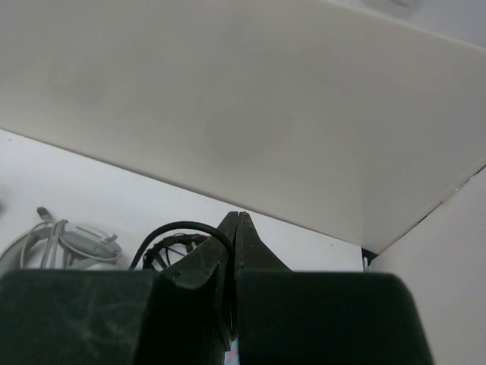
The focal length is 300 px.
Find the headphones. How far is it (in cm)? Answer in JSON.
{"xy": [88, 247], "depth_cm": 53.4}
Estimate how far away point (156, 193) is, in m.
0.757
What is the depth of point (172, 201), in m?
0.755
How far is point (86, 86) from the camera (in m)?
0.603
